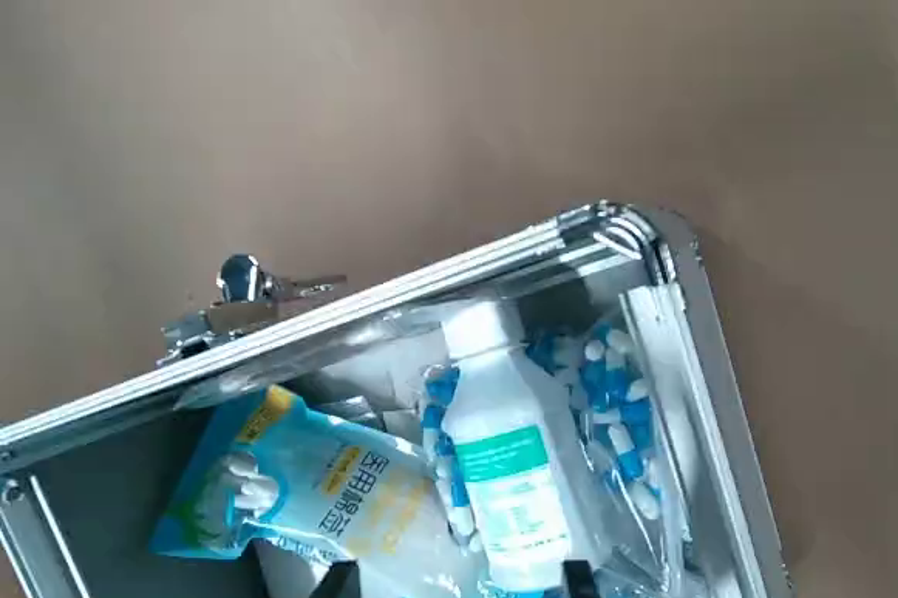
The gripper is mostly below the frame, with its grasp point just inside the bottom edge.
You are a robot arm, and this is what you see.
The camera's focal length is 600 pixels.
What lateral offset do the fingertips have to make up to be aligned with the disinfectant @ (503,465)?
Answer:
Looks like 1.1 centimetres to the right.
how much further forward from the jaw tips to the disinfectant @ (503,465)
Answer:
The disinfectant @ (503,465) is 4.8 centimetres ahead.
